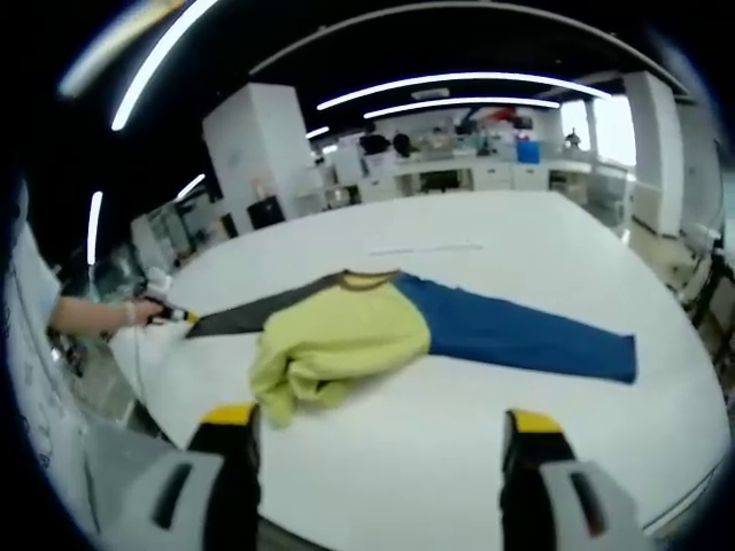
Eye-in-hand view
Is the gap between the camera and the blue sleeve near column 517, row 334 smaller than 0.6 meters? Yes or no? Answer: yes
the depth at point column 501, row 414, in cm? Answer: 21 centimeters
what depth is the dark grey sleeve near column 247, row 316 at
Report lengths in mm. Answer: 497 millimeters
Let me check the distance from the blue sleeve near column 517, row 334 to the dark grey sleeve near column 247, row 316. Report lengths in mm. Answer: 533 millimeters
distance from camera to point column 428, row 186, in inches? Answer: 120 inches
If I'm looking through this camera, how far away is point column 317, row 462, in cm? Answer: 21 centimeters
